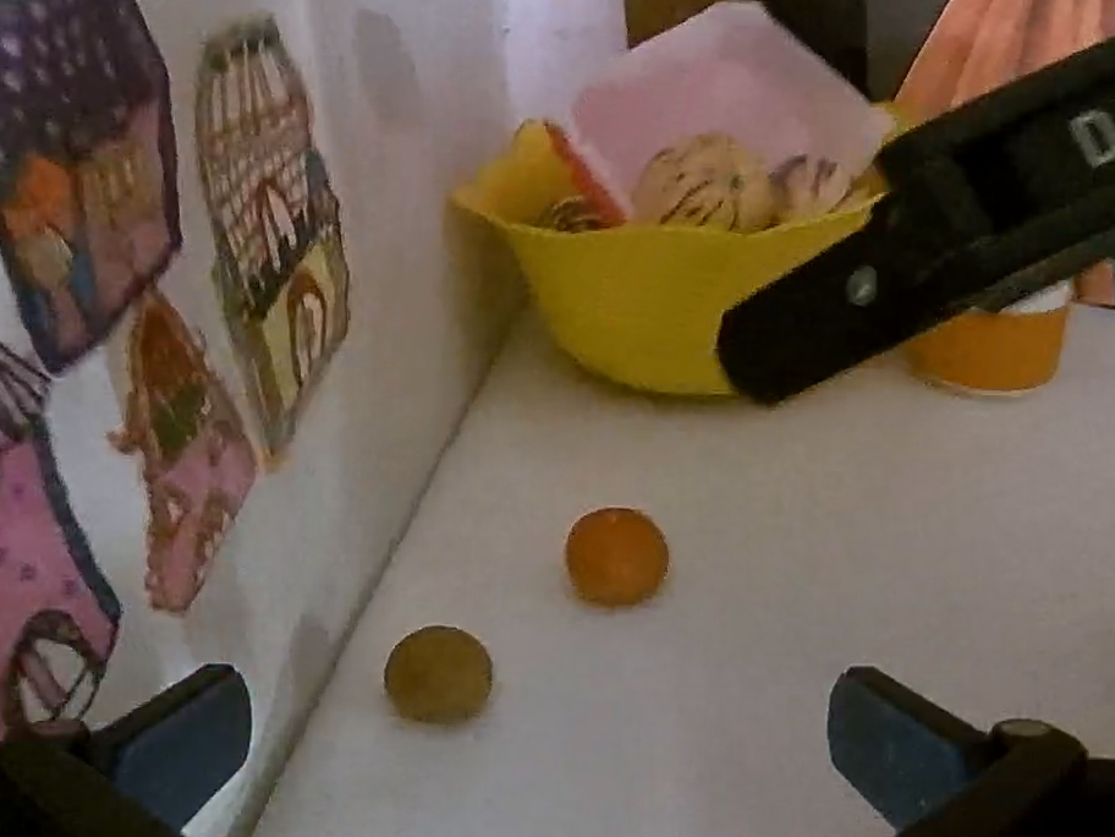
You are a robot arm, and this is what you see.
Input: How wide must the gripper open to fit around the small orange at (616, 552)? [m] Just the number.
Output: 0.032
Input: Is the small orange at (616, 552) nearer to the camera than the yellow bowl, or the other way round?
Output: small orange
